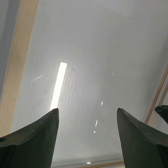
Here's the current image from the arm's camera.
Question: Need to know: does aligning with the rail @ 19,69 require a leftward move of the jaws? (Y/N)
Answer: Y

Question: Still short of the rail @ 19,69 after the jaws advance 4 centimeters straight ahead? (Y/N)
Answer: Y

